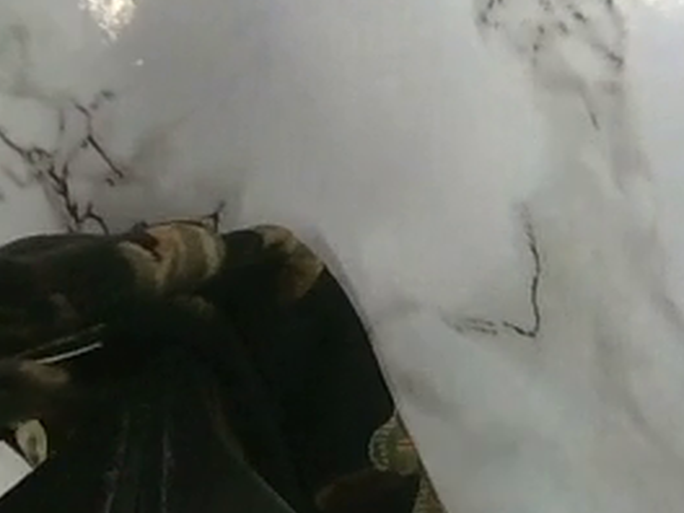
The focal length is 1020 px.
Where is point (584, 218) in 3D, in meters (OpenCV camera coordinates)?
(0.031, -0.005, 0.138)

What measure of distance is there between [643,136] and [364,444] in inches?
2.25

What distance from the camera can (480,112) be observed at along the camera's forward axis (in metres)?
0.139

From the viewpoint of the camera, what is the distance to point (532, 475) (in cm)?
14.5

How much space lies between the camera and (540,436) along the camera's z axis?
14.4cm

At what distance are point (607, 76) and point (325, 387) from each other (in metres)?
0.057

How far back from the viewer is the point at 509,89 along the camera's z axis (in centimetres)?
13.7

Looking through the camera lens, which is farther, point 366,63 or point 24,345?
point 366,63

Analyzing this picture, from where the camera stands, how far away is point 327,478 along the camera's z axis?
150 millimetres

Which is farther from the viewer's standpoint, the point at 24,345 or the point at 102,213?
the point at 102,213

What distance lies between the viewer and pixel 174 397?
12.2 centimetres

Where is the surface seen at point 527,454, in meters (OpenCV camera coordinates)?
(0.025, 0.027, 0.144)

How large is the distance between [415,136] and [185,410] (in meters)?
0.050

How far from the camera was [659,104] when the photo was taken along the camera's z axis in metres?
0.133

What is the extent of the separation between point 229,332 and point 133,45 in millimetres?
46

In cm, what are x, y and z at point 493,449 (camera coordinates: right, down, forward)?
(2.1, 2.7, 14.5)

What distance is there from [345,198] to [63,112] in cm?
4.6

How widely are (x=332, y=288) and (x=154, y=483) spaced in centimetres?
5.6

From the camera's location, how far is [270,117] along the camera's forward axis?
0.478ft

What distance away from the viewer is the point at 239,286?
14.2 cm
